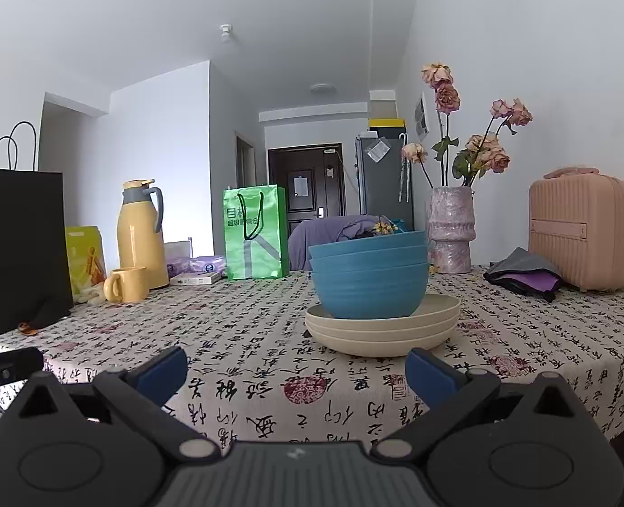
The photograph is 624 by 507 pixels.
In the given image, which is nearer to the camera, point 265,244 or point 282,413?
point 282,413

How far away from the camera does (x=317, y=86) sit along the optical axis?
12.738ft

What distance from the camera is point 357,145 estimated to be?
340.1 cm

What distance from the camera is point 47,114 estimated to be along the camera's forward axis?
9.937 ft

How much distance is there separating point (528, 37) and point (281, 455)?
3.911 ft

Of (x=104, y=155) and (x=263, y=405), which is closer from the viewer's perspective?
(x=263, y=405)

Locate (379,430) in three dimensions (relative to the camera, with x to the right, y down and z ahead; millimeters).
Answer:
(63, 159, 270)

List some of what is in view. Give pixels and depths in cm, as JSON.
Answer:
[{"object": "bench", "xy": [251, 351], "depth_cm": 39.0}]

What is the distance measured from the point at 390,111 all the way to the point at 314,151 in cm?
159.7

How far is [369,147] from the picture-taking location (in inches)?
132.24

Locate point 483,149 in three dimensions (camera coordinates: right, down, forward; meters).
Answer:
(0.466, -0.287, 0.799)

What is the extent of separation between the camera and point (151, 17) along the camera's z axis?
6.618ft

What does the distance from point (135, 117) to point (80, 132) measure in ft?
2.997

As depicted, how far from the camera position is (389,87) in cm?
371.3

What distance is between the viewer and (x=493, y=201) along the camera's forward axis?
1.304 m

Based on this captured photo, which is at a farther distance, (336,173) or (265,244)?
(336,173)

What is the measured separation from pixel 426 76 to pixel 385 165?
2.732 metres

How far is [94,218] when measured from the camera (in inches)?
129.94
